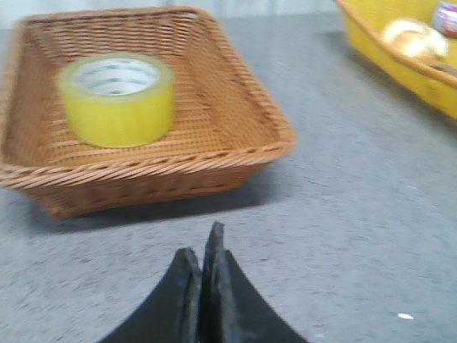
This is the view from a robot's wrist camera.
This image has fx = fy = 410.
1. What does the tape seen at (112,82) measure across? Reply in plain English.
The real width of the tape seen at (112,82) is roughly 0.104 metres.
